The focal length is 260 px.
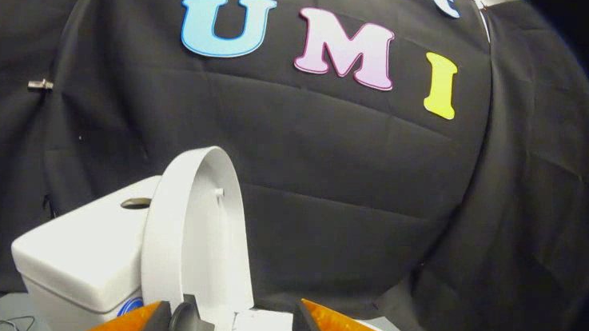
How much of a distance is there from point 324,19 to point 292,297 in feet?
3.627

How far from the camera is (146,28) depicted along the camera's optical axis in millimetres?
640

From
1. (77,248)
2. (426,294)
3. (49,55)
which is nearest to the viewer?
(77,248)

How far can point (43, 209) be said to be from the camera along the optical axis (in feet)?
1.952

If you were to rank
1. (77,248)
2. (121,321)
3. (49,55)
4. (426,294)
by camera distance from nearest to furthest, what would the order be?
(121,321) → (77,248) → (49,55) → (426,294)

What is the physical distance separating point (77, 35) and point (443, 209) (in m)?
1.527

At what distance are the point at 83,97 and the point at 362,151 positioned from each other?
2.972 ft

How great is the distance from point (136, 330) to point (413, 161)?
2.924 feet

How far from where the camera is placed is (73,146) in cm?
63.0

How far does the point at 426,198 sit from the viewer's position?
85.4 centimetres

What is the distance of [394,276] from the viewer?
903 mm

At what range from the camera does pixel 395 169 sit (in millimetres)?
818

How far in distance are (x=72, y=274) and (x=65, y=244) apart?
4.0 centimetres

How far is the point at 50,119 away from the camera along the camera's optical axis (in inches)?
22.61

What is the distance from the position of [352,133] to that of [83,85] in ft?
2.877

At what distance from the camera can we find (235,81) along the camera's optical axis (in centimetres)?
71.3

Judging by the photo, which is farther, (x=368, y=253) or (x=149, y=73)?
(x=368, y=253)

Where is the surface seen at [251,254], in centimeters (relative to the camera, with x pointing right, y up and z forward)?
(-13.1, -32.5, 78.2)

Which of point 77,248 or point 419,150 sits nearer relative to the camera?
point 77,248

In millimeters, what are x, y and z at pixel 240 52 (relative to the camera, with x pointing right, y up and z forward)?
(-141, 394, 709)

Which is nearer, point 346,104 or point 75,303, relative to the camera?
point 75,303

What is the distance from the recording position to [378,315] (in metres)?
0.845

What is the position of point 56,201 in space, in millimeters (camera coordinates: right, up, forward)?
(-792, -108, 606)
